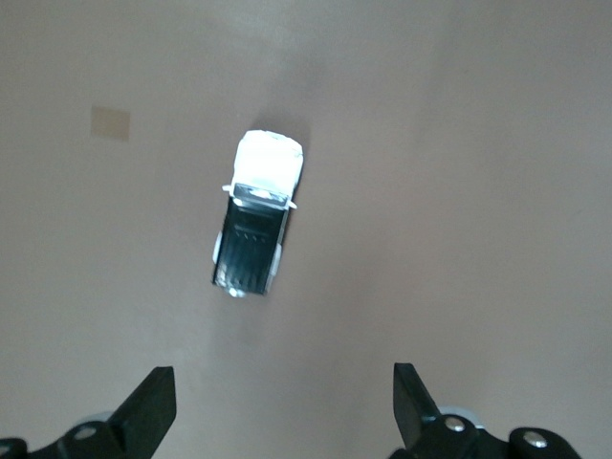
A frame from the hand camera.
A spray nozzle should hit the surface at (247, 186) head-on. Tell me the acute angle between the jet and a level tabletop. 60°
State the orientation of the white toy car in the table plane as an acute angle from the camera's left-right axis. 77°
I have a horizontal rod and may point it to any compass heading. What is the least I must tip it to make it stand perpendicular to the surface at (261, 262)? 83°
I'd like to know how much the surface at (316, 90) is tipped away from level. 0°
